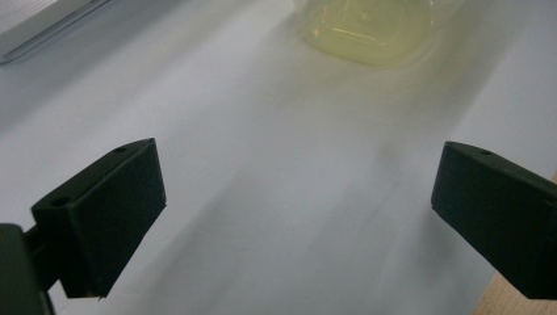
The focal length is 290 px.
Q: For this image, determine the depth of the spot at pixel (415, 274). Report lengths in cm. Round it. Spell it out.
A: ten centimetres
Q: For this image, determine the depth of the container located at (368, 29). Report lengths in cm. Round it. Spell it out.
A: sixteen centimetres
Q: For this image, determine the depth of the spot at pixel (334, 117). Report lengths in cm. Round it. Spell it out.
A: fourteen centimetres
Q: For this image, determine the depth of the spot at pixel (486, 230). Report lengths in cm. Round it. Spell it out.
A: seven centimetres
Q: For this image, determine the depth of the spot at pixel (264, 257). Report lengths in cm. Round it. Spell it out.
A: eleven centimetres
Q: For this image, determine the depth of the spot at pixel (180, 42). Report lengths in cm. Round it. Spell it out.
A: sixteen centimetres
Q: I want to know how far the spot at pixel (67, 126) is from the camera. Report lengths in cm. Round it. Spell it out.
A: fourteen centimetres
